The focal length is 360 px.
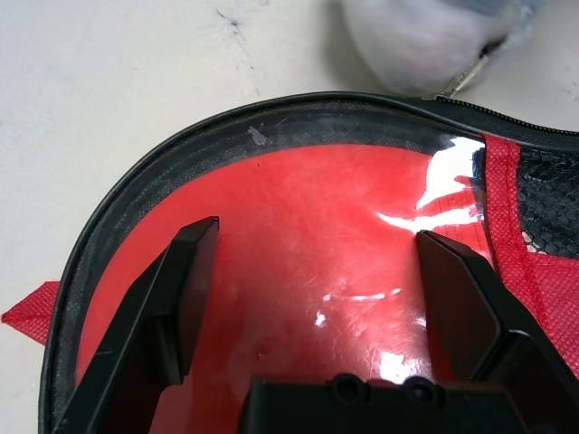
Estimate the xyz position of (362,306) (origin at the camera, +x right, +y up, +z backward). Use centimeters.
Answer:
(2.4, -2.9, -11.9)

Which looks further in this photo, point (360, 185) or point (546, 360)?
point (360, 185)

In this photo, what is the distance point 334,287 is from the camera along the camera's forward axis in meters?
0.121

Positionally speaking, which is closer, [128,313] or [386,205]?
[128,313]

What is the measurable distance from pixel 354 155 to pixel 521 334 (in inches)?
3.28

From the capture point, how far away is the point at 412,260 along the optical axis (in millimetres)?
124

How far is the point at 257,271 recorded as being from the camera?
0.125 m

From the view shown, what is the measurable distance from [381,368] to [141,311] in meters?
0.075

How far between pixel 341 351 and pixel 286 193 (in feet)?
0.192

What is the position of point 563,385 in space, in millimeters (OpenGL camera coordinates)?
(52, -32, -68)

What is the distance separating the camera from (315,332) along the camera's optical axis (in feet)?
0.384

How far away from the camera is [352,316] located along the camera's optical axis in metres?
0.118

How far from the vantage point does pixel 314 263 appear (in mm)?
125

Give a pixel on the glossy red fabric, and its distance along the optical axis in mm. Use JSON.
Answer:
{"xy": [298, 226], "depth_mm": 130}

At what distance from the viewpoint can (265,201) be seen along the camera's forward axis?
5.26 inches

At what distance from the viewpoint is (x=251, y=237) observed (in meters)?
0.129

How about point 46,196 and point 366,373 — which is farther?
point 46,196

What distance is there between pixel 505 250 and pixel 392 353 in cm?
5.5
